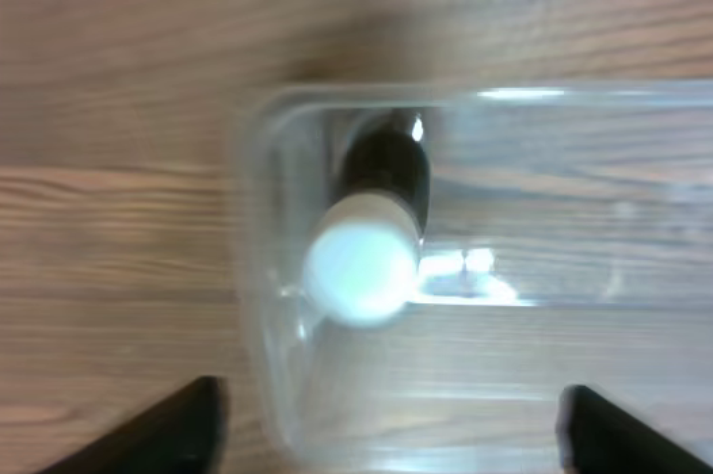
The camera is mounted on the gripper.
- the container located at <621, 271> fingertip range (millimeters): 191
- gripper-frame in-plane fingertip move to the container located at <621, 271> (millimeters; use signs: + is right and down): [+125, +45]
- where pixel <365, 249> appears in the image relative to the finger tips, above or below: above
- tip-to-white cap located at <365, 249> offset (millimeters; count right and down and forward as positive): [-8, -9, +55]
